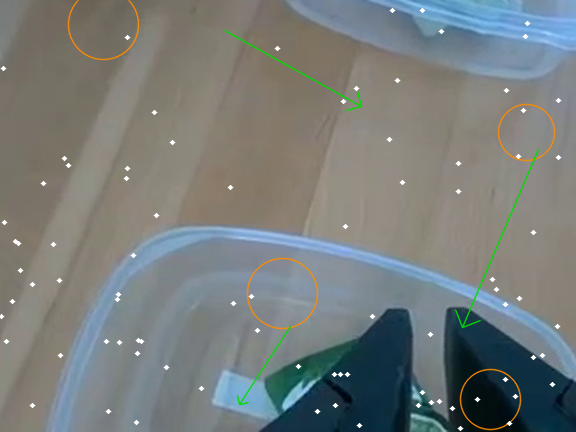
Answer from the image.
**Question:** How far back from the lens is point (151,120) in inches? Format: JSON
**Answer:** {"estimate_in": 9.4}

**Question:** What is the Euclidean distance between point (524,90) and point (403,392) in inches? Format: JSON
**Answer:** {"estimate_in": 7.8}

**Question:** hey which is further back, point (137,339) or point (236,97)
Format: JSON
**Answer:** {"estimate": "point (236,97)"}

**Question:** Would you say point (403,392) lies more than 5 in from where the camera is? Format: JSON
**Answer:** {"estimate": false}

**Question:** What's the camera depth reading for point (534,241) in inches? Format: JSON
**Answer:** {"estimate_in": 8.3}

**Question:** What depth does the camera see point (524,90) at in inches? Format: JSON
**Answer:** {"estimate_in": 9.2}

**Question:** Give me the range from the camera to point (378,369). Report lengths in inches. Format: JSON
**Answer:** {"estimate_in": 3.0}

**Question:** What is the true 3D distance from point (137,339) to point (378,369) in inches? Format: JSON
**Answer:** {"estimate_in": 5.9}

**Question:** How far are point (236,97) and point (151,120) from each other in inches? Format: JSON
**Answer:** {"estimate_in": 1.4}

